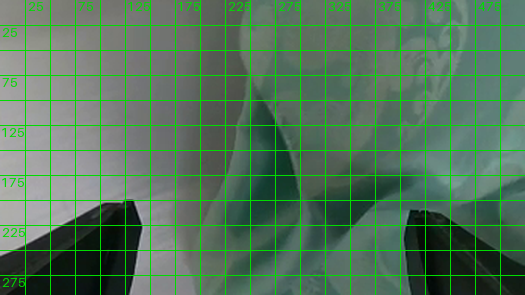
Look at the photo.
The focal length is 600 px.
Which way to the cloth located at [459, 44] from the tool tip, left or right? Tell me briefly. Hmm, right.
